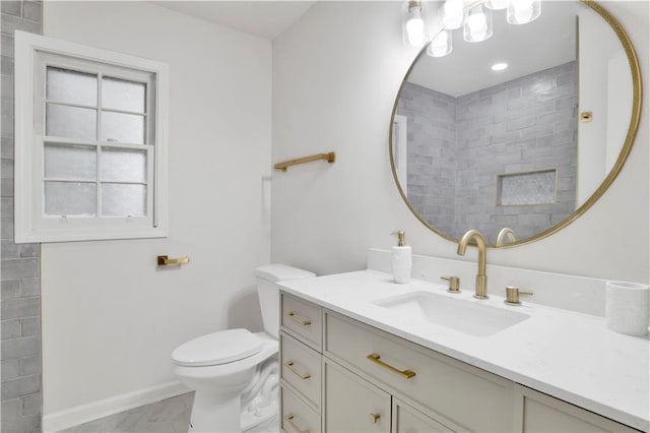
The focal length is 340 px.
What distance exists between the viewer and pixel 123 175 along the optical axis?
2.12m

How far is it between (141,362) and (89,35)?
6.49 ft

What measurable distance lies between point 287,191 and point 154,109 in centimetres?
101

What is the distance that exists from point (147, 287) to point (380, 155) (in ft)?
5.44

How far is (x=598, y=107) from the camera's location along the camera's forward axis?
999mm

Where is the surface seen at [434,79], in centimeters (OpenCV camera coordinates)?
(47, -58, 144)

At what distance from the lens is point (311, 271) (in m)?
2.18

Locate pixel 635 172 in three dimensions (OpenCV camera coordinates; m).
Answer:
(0.85, -0.12, 0.93)

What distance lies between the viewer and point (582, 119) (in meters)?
1.03

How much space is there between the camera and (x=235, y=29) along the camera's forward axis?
7.99 ft

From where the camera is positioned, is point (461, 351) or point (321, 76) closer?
point (461, 351)

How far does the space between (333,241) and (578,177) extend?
1.24 meters

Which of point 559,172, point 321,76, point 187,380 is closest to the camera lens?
point 559,172

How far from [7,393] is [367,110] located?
239cm

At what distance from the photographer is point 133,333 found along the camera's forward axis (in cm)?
210

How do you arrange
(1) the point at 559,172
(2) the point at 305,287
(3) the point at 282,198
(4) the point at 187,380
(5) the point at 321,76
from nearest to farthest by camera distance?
(1) the point at 559,172 → (2) the point at 305,287 → (4) the point at 187,380 → (5) the point at 321,76 → (3) the point at 282,198

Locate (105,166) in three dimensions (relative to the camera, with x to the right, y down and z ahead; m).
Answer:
(-1.34, -0.31, 2.06)

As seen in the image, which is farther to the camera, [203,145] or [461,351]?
[203,145]

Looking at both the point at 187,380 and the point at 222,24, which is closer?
the point at 187,380

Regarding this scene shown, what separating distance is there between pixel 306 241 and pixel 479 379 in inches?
62.7

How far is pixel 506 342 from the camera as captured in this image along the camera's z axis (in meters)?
0.78

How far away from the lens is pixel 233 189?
2.46 metres

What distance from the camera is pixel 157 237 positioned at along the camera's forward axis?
7.11 ft
